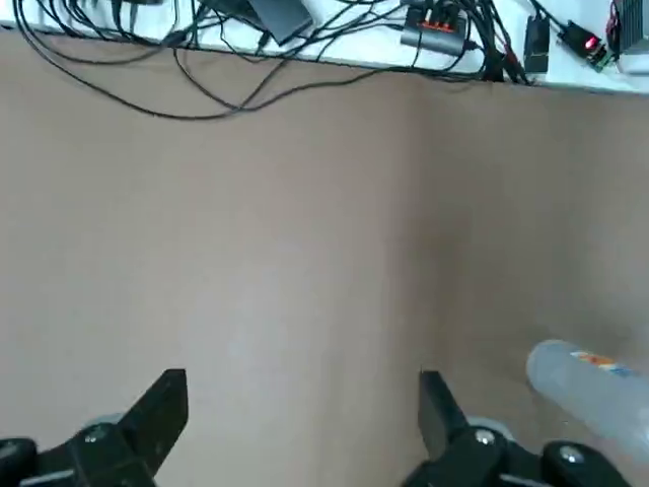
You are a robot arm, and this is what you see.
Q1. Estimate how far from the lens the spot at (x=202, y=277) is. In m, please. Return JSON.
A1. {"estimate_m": 0.619}

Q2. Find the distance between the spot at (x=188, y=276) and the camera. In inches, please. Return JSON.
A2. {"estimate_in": 24.4}

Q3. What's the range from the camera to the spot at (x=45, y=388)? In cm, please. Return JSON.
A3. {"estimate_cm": 62.7}

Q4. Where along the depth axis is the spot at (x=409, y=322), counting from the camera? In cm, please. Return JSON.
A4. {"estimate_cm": 60.4}

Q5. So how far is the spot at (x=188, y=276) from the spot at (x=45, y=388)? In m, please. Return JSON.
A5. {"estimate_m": 0.296}

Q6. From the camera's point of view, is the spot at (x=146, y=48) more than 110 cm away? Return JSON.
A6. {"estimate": false}

